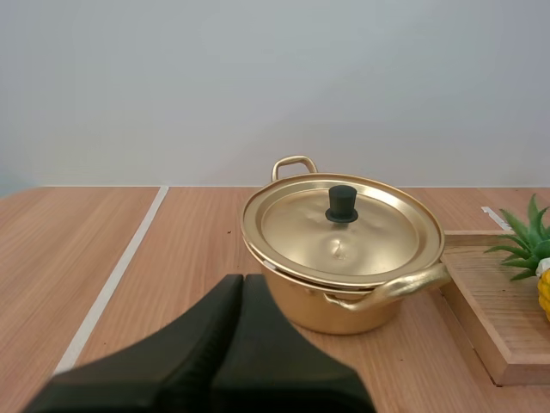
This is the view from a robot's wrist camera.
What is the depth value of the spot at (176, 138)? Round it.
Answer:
46 cm
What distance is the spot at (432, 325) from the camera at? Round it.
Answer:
28 cm
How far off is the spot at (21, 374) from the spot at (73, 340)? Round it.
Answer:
4 cm
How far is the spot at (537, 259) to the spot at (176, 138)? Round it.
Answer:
43 cm
